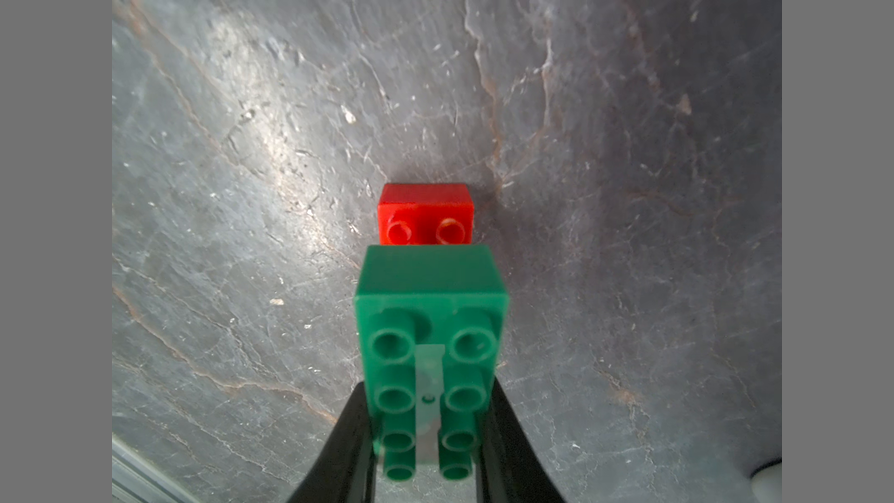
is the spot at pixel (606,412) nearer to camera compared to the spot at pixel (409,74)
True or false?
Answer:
false
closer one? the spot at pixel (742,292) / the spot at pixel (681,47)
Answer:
the spot at pixel (681,47)
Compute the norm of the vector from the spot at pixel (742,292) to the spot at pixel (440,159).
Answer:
approx. 202 mm
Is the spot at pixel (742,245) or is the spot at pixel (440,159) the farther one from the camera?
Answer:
the spot at pixel (742,245)
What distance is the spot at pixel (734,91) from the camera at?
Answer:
approx. 150 mm
